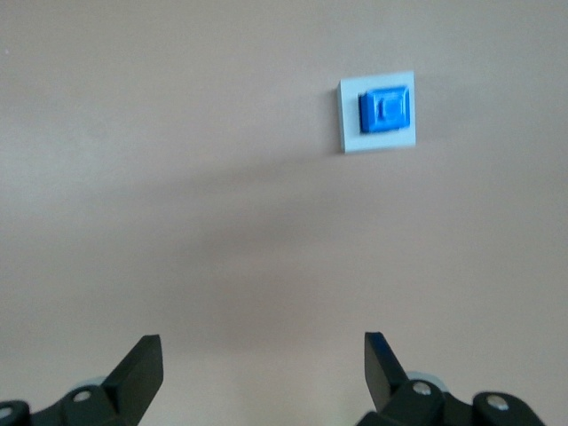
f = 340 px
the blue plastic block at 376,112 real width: 9.4 cm.
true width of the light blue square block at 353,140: 9.5 cm.
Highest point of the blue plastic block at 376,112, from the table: 9.9 cm.
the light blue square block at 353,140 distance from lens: 44.8 cm.
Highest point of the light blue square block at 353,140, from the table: 7.7 cm.
